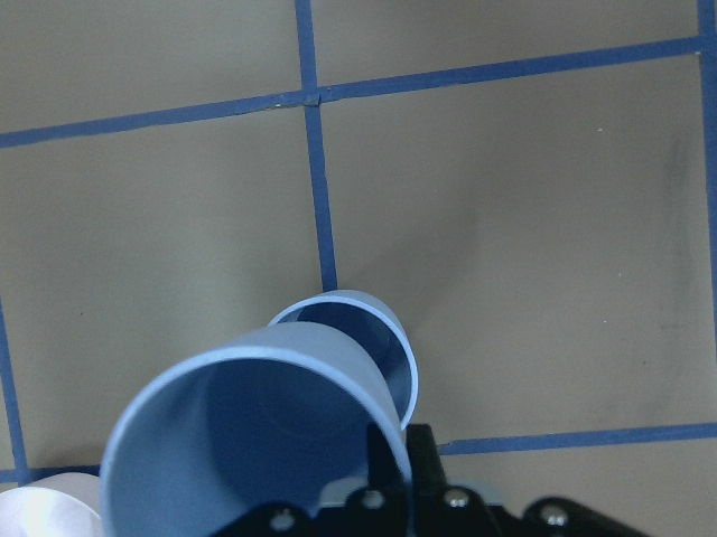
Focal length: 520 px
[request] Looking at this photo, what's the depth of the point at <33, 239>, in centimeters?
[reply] 36.1 centimeters.
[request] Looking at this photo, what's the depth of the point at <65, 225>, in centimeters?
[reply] 35.8 centimeters.
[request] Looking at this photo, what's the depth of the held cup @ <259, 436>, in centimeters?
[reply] 22.1 centimeters.
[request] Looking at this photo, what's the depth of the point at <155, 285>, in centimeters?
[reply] 35.5 centimeters.
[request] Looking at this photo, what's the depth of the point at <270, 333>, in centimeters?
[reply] 18.4 centimeters.
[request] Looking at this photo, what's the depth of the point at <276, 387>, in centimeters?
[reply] 23.8 centimeters.
